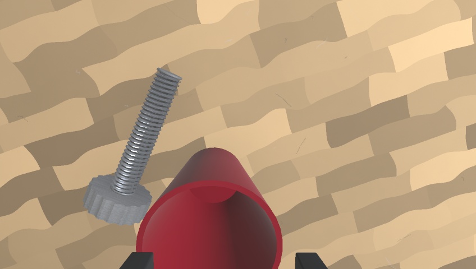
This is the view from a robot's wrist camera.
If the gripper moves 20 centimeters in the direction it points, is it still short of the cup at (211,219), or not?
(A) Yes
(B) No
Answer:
B
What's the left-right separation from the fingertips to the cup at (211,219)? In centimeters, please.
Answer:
Left by 1.1 centimeters
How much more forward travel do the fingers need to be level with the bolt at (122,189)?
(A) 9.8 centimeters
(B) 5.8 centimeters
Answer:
A
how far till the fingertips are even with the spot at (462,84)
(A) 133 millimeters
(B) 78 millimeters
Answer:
A
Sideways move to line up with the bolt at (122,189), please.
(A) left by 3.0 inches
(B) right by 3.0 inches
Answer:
A
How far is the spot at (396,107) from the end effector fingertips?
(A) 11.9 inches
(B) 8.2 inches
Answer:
B
